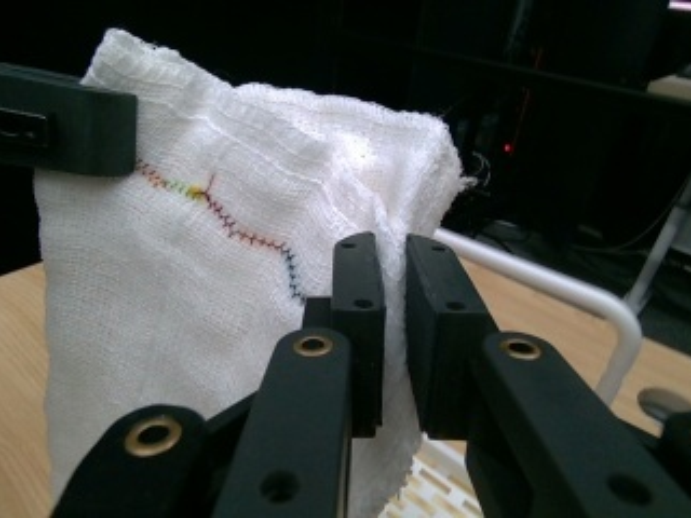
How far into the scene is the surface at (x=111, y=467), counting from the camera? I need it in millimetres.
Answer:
51 millimetres.
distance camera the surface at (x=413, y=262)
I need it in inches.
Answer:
About 3.7 inches from the camera.
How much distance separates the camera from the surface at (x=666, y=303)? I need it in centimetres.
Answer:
It's about 160.1 centimetres away.
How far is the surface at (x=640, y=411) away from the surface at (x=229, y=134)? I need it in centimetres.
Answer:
roughly 38.7 centimetres
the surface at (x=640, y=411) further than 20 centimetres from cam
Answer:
yep
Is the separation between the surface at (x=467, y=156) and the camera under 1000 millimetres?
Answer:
nope
